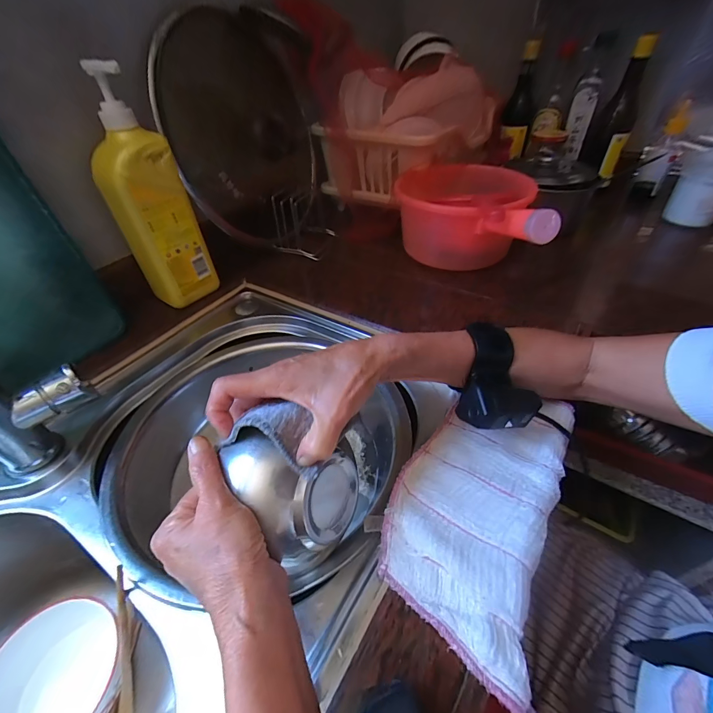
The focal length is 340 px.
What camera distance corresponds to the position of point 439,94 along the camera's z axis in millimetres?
659

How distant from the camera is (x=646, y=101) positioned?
0.637 meters

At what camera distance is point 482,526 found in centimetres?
26.7

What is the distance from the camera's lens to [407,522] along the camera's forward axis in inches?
10.99

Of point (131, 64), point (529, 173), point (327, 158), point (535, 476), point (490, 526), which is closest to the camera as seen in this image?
point (490, 526)

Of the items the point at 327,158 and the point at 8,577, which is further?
the point at 327,158

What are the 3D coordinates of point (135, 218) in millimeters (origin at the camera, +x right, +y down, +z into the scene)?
(-279, -174, 435)

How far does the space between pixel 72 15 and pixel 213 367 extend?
0.436m

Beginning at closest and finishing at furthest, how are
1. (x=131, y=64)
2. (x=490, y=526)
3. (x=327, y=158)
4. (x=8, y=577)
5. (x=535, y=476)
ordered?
(x=490, y=526) → (x=535, y=476) → (x=8, y=577) → (x=131, y=64) → (x=327, y=158)

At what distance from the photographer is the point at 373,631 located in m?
0.234

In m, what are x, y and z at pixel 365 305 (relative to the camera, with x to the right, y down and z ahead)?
(0.013, -0.076, 0.512)

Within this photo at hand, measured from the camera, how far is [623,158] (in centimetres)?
72.0

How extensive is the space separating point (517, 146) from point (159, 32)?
0.719 m

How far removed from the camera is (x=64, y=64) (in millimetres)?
420

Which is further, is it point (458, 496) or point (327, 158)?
point (327, 158)

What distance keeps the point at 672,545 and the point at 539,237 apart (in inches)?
35.11

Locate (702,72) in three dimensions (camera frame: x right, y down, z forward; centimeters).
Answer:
(61.1, -50.2, 61.0)

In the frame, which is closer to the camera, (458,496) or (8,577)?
(458,496)

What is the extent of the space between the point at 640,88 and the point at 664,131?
10.4 cm

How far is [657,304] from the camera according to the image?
0.852 metres

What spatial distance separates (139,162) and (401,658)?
53.9 centimetres

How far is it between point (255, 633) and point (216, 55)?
28.03 inches

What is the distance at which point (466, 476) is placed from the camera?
0.981 feet
